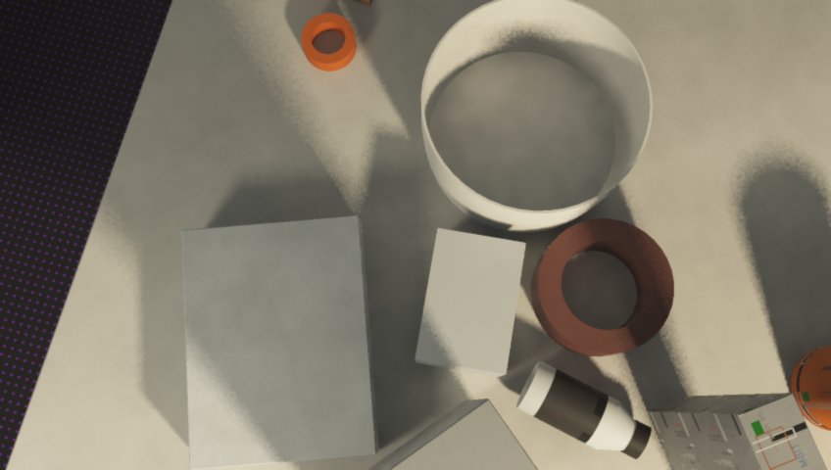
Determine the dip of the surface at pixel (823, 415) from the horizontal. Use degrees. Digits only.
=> 90
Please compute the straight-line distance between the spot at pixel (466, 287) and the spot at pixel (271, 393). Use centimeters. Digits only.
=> 18.3
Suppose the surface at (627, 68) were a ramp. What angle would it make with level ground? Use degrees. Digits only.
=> 89
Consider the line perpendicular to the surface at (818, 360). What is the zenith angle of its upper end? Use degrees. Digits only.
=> 90
